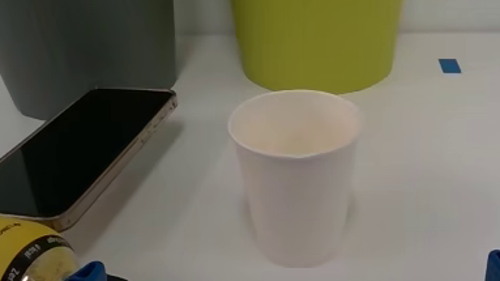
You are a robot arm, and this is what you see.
[request] Going from the top of the image toward the bottom, which do you get to later: the yellow-labelled bottle seen at (17, 268) or the black smartphone?
Options: the yellow-labelled bottle | the black smartphone
[reply] the yellow-labelled bottle
[request] Subtracting the camera distance of the black smartphone from that of the yellow-labelled bottle seen at (17, 268), is the result positive or negative?
Options: negative | positive
[reply] negative
